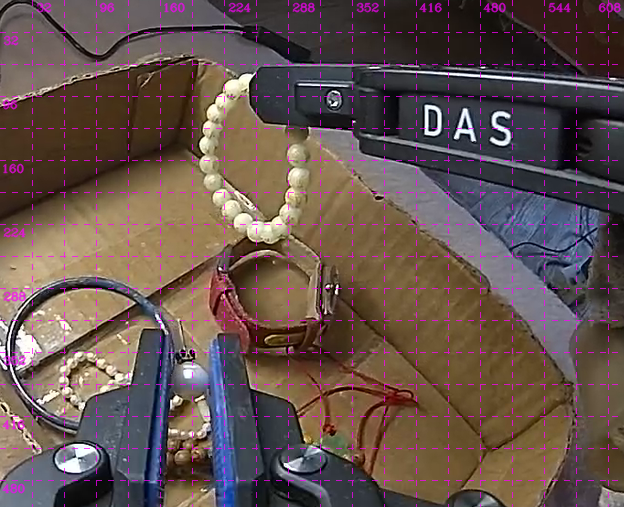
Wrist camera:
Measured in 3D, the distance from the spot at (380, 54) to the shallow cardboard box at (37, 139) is 1051 mm.
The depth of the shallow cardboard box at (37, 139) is 233 mm.
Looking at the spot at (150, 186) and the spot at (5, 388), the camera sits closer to the spot at (5, 388).
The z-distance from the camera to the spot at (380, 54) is 1173 mm.
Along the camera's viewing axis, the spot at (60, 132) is 243 mm out.
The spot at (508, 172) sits 88 mm from the camera.
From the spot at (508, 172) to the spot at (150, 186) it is 232 mm.
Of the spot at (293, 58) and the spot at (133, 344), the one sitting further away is the spot at (293, 58).
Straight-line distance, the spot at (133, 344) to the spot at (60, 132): 107 mm.
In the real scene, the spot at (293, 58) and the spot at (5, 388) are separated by 378 mm, point to point.
